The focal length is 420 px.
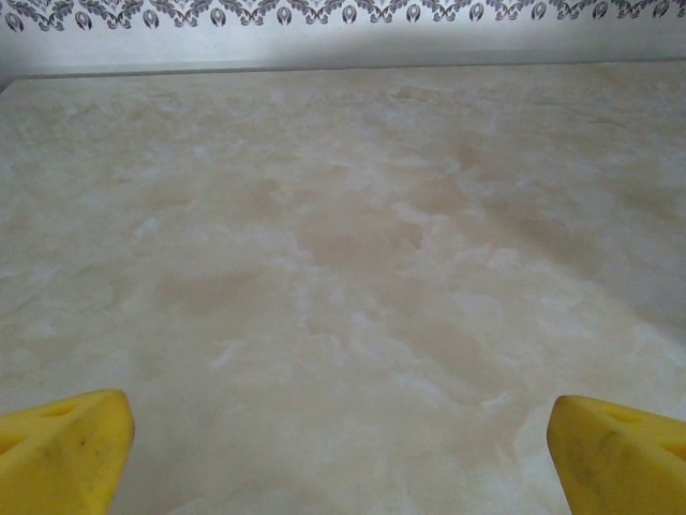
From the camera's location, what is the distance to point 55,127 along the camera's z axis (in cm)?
33.2

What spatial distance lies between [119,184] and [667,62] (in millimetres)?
513

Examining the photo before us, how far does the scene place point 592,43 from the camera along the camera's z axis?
1.372 feet

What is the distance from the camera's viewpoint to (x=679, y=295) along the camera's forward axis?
21.2 centimetres

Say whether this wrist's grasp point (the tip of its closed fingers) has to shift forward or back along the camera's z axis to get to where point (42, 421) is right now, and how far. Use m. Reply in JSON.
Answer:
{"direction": "back", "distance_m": 0.018}

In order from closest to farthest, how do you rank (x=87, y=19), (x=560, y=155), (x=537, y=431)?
(x=537, y=431) < (x=560, y=155) < (x=87, y=19)

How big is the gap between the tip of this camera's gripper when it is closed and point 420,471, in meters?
0.081

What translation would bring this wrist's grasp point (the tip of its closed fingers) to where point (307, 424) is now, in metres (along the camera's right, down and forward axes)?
(-0.012, 0.031, 0.074)

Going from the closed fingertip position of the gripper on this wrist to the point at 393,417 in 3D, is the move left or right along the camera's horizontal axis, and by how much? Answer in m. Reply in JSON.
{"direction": "right", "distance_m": 0.023}

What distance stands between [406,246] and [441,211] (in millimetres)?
38

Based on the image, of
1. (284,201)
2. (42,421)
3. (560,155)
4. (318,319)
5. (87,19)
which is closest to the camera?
(42,421)

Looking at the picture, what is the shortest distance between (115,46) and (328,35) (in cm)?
20.1

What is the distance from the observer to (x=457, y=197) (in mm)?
267

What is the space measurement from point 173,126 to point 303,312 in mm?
214

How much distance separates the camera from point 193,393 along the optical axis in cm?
17.7

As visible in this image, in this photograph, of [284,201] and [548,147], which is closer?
[284,201]

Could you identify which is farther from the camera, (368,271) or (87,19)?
(87,19)

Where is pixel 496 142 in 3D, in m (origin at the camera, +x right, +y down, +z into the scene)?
(0.120, -0.089, 0.313)

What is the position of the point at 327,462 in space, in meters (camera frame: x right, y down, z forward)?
(-0.003, 0.076, 0.157)

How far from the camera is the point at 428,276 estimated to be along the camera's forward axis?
221 millimetres

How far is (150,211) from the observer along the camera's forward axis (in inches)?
10.20

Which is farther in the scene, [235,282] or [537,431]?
[235,282]

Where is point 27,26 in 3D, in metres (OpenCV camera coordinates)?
(-0.279, -0.212, 0.377)

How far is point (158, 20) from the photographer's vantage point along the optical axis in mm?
379

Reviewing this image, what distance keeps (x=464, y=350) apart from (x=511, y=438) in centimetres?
4.1

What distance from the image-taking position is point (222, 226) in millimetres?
248

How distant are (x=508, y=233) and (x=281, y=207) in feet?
0.446
